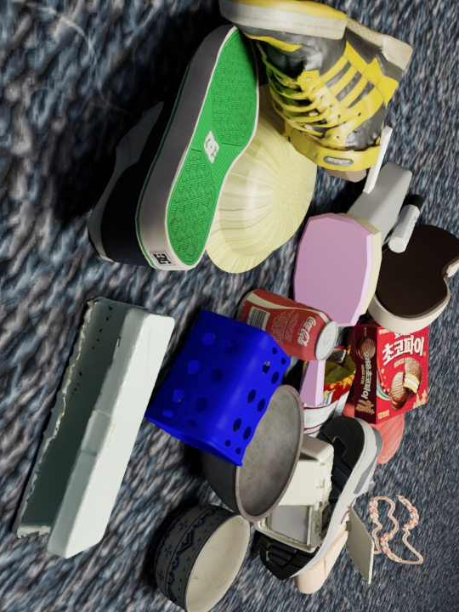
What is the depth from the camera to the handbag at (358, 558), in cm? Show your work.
Edge pixels: (294, 580), (410, 535)
Physical span parallel to the image plane ≈ 17.9 cm
Span in the image = sqrt((410 - 294)^2 + (580 - 535)^2) = 124 px
Focal length ≈ 780 px
Distance from the camera = focal length * physical span / span in the image = 780 * 17.9 / 124 = 112.6 cm
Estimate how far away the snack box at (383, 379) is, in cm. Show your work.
Edge pixels: (372, 320), (372, 423)
Physical span parallel to the image plane ≈ 14.8 cm
Span in the image = 423 - 320 = 103 px
Distance from the camera = focal length * physical span / span in the image = 780 * 14.8 / 103 = 112.1 cm
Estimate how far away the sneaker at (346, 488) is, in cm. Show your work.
Edge pixels: (367, 422), (273, 574)
Physical span parallel to the image plane ≈ 23.6 cm
Span in the image = sqrt((367 - 273)^2 + (574 - 422)^2) = 179 px
Distance from the camera = focal length * physical span / span in the image = 780 * 23.6 / 179 = 102.8 cm
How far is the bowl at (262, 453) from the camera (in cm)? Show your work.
Edge pixels: (208, 483), (301, 402)
Physical span parallel to the image plane ≈ 13.2 cm
Span in the image = sqrt((301 - 208)^2 + (483 - 402)^2) = 123 px
Distance from the camera = focal length * physical span / span in the image = 780 * 13.2 / 123 = 83.7 cm
